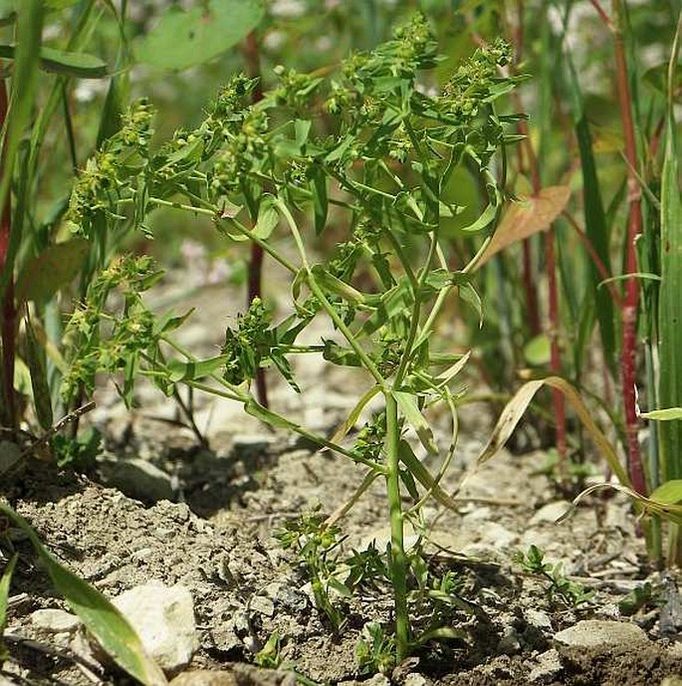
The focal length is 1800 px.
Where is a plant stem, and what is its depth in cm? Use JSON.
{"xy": [256, 249], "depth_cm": 56.3}
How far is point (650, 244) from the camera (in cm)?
50.3
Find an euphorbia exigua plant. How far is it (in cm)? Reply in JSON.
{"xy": [299, 195], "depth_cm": 42.6}
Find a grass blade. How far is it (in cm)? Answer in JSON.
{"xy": [670, 289], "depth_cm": 48.7}
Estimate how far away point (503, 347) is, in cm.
63.0
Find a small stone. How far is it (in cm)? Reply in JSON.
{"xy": [599, 639], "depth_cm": 45.7}
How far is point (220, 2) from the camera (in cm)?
48.9
